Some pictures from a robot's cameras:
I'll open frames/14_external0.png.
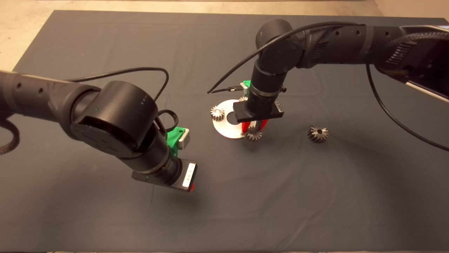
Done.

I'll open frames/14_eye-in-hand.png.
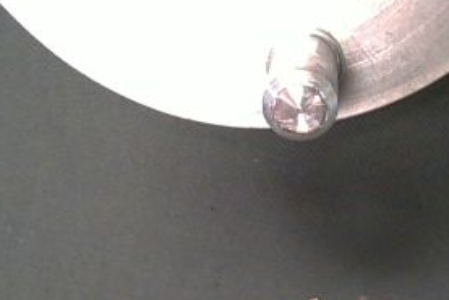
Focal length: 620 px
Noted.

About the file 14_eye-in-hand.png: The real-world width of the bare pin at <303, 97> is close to 1.4 cm.
